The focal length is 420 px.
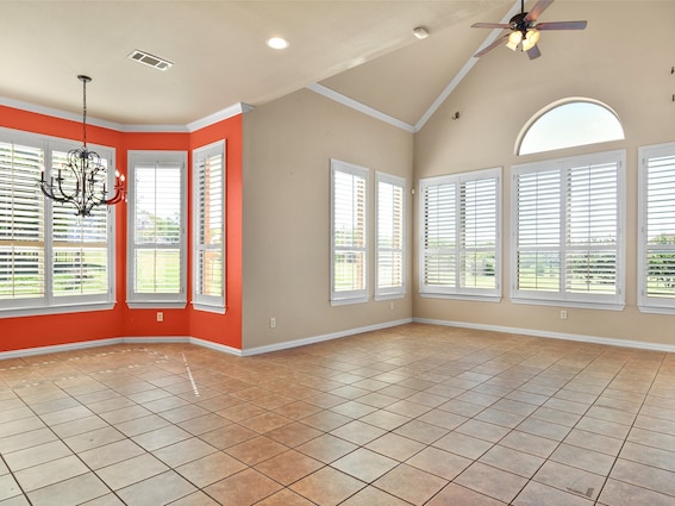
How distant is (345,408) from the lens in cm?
342

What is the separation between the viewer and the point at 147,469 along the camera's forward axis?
246 centimetres

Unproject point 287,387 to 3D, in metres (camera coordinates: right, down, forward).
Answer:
(-0.47, 1.26, 3.95)

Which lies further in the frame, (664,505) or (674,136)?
(674,136)

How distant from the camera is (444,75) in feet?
22.8

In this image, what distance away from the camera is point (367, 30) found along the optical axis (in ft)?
11.3

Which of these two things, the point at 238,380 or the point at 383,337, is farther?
the point at 383,337

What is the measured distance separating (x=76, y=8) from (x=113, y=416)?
9.95 ft

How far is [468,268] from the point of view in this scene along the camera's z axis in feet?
23.2

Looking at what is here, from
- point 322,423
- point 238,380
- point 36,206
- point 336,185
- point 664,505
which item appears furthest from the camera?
point 336,185

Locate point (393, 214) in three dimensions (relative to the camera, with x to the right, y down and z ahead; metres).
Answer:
(0.98, -0.66, 7.31)

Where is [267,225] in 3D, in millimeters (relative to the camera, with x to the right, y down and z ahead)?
(-889, -346, 5359)

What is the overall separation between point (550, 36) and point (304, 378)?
5911 millimetres

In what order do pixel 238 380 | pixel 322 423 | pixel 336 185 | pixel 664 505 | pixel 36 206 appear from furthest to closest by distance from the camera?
pixel 336 185
pixel 36 206
pixel 238 380
pixel 322 423
pixel 664 505

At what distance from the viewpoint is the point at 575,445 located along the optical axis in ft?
8.97

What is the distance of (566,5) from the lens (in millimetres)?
5884

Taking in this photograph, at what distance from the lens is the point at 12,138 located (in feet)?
16.2

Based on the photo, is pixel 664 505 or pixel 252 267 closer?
pixel 664 505

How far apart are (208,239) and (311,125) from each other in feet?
6.90

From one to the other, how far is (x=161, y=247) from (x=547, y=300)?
567cm

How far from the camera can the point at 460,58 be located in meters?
6.74

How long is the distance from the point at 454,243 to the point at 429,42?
3192 millimetres

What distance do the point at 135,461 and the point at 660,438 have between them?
3420mm
